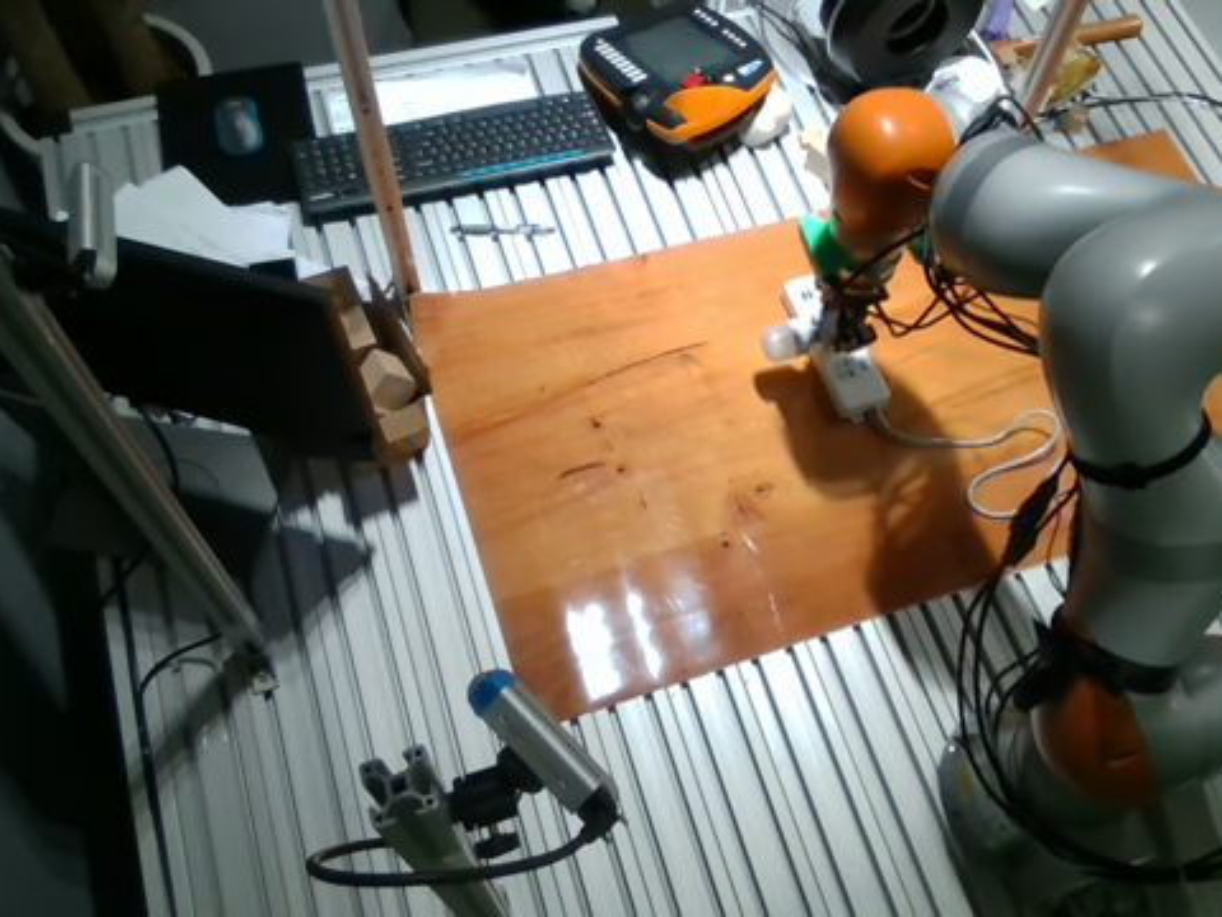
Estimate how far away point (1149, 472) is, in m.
0.857
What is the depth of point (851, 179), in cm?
113.9
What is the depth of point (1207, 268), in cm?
79.7
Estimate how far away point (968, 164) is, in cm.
99.5
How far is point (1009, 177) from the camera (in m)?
0.958
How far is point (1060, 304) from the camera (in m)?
0.828
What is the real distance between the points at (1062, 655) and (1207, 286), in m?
0.336
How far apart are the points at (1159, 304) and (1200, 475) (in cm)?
14.6
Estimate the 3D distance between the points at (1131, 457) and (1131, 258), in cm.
14.8
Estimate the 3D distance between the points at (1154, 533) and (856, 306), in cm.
57.4
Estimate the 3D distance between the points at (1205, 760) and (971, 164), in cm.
53.7
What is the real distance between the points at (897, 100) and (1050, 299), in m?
0.355
